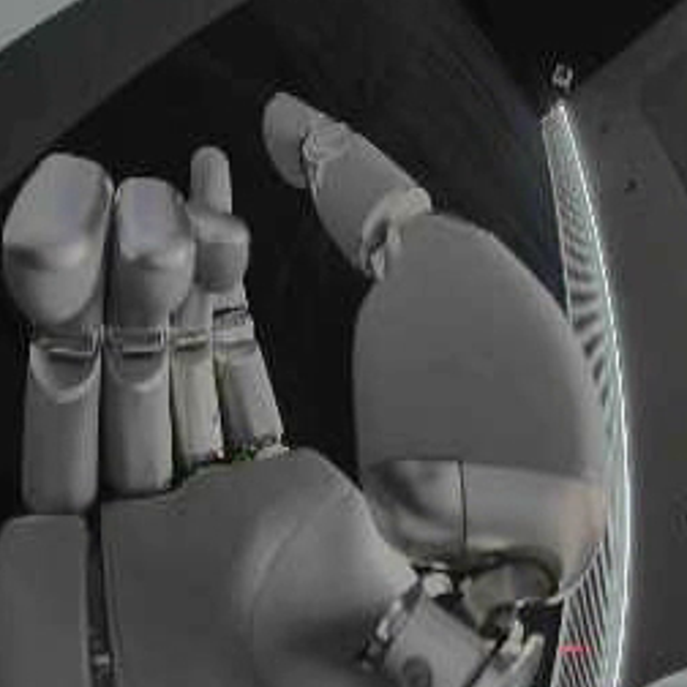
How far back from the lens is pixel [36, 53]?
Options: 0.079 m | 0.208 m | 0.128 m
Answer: 0.128 m
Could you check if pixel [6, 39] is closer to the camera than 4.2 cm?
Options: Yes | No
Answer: No
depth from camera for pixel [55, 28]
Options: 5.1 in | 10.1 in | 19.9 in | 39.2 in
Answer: 5.1 in
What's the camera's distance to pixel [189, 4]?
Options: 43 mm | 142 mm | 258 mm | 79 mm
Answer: 258 mm
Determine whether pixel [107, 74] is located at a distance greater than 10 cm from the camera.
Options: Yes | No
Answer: Yes
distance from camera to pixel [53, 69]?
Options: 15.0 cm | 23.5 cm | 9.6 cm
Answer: 15.0 cm
